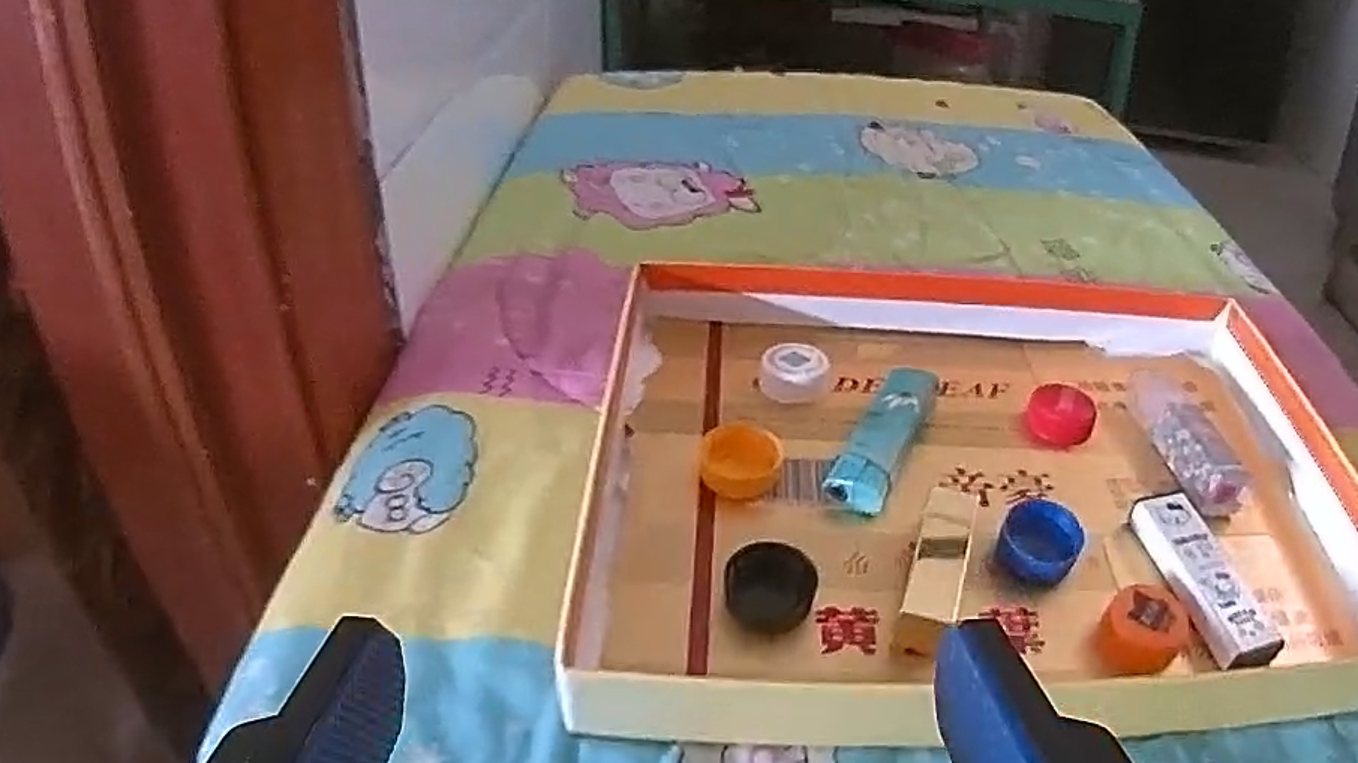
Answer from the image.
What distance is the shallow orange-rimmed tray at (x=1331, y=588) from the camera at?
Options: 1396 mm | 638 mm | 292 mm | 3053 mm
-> 292 mm
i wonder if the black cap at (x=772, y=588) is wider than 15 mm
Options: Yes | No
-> Yes
